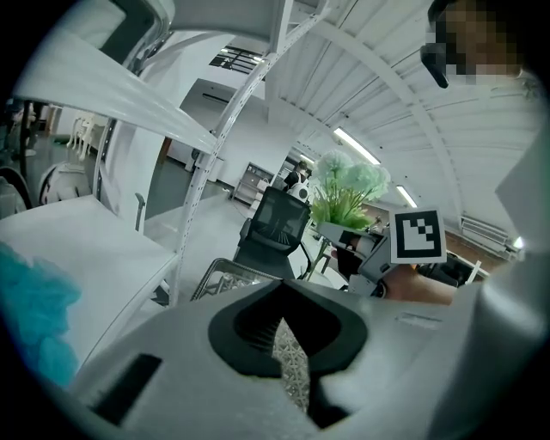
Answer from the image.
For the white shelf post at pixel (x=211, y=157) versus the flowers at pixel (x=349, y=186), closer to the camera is the flowers.
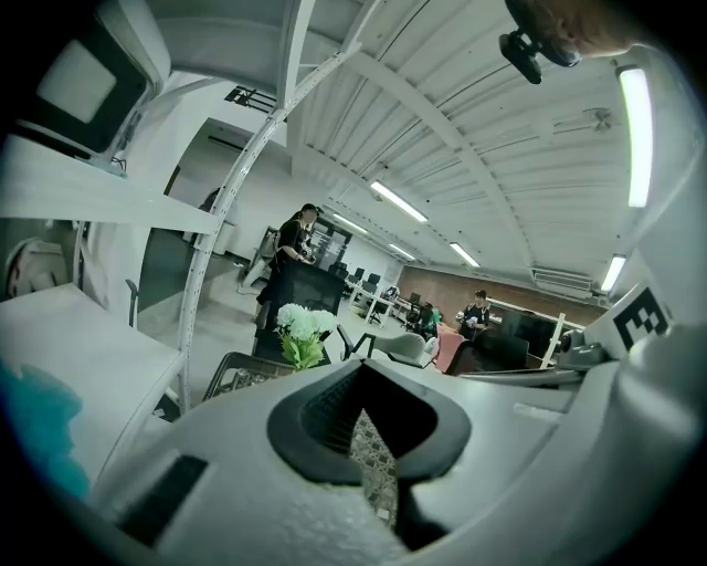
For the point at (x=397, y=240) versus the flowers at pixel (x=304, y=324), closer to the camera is the flowers at pixel (x=304, y=324).
